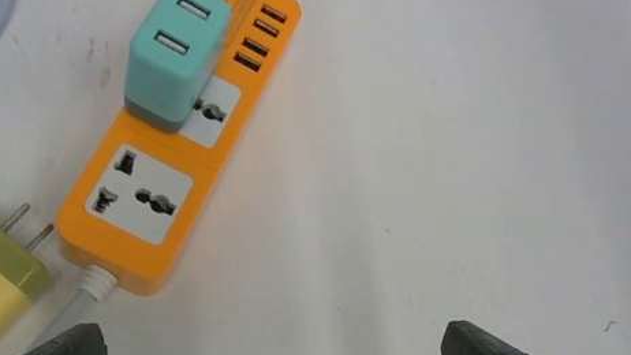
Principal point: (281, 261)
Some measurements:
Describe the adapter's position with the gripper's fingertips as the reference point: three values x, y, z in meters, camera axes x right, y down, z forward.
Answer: (-0.036, -0.092, 0.060)
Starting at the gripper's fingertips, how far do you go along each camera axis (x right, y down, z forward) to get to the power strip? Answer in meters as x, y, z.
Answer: (-0.044, -0.056, 0.096)
